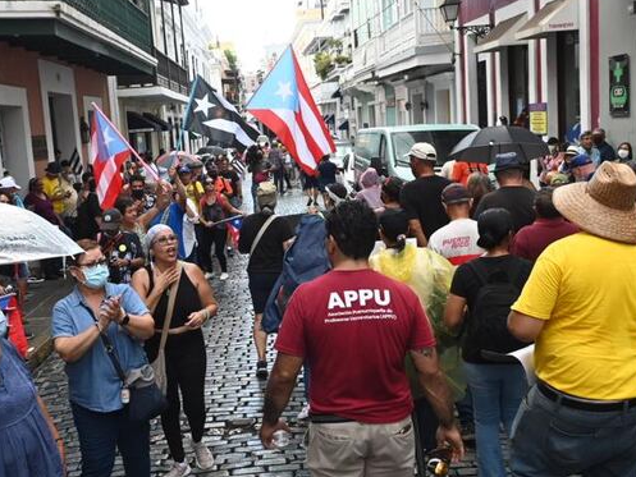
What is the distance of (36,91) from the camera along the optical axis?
13947 mm

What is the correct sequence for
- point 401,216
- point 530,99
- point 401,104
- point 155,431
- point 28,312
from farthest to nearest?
point 401,104 > point 530,99 > point 28,312 > point 155,431 > point 401,216

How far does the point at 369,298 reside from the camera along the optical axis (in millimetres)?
3148

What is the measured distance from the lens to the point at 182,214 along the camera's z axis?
8907 mm

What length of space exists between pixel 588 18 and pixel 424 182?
8.27 m

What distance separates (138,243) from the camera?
727cm

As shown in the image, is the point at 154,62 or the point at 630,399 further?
the point at 154,62

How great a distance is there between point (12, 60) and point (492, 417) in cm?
1107

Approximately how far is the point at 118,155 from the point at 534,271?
6.20 m

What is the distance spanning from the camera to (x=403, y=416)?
329 centimetres

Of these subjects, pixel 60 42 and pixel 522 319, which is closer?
pixel 522 319

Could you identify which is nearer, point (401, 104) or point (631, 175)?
point (631, 175)

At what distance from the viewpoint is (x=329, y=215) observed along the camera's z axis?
10.9 feet

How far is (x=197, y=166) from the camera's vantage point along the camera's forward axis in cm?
1069

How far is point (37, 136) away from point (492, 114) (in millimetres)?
10919

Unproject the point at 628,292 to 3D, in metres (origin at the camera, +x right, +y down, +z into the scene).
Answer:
(1.21, 0.21, 3.15)

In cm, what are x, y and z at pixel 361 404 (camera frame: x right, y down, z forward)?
(17, 67, 319)

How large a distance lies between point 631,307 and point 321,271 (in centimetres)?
264

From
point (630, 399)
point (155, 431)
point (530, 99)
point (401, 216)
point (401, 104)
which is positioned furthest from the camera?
point (401, 104)

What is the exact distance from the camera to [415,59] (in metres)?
22.2

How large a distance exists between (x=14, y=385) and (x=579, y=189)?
2.55 metres

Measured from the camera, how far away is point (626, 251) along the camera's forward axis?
3.20m

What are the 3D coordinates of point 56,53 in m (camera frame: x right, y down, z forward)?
(-4.92, -3.50, 14.34)
